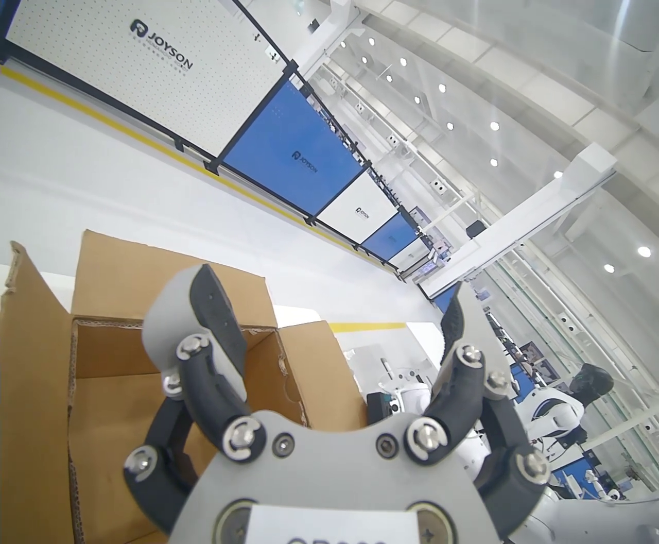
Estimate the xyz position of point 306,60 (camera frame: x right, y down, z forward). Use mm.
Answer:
(-811, -5609, 6245)

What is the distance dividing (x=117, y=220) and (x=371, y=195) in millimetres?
3090

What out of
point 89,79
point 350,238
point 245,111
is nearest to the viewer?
point 89,79

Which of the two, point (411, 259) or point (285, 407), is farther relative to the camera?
point (411, 259)

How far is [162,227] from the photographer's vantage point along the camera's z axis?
1.430 m

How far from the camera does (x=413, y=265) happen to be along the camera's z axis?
22.273 ft

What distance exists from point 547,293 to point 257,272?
960.2cm

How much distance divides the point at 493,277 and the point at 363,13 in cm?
912.8

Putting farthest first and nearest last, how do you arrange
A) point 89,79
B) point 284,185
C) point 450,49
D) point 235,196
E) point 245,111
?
1. point 450,49
2. point 284,185
3. point 235,196
4. point 245,111
5. point 89,79

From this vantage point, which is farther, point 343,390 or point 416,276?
point 416,276

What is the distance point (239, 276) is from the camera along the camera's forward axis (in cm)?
47.8

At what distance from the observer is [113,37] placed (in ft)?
4.385

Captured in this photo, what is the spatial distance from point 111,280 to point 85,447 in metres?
0.222

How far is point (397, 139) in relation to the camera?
7774 mm

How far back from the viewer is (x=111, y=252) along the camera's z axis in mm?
306

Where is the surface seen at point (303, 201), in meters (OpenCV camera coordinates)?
(-0.421, -0.920, 3.185)

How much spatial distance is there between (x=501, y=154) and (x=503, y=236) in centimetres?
277.4

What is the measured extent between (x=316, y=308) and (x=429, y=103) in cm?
849.5

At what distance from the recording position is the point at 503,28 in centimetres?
558.7

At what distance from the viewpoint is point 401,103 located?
8.027m

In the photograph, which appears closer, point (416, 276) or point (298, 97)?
point (298, 97)

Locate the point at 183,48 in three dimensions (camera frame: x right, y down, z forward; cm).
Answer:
(-104.0, -151.1, 154.1)

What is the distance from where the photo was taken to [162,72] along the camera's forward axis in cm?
159.6
